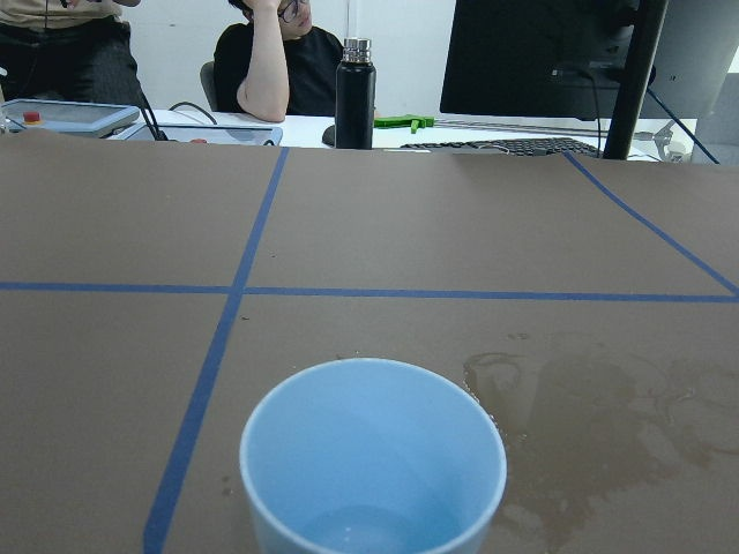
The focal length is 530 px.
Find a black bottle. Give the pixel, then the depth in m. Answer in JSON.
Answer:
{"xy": [355, 95], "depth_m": 0.934}

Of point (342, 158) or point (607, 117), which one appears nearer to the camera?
point (342, 158)

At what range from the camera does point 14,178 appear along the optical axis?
1.887 feet

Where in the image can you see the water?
[348,534]

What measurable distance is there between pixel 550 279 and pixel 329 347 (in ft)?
0.669

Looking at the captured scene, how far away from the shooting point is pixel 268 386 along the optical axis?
0.303 m

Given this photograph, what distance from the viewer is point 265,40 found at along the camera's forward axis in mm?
1161

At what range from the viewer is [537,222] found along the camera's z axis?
21.59 inches

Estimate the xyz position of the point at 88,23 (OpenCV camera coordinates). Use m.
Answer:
(-0.816, -0.730, 1.538)

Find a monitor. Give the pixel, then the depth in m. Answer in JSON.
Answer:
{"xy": [543, 59], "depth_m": 0.824}

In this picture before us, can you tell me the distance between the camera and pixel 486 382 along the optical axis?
31.5 centimetres

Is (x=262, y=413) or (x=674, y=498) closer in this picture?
(x=262, y=413)

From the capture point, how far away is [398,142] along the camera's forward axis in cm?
119.9

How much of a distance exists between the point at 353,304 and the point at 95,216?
0.280 m

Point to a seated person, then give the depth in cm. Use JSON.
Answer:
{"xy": [278, 64], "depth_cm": 119.4}

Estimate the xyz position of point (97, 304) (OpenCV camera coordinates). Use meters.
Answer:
(-0.188, 0.020, 0.368)

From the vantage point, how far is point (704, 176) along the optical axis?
0.730m

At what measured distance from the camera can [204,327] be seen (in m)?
0.350

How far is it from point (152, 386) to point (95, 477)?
6.4cm

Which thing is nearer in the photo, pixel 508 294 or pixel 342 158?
pixel 508 294

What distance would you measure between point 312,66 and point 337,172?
0.931 metres
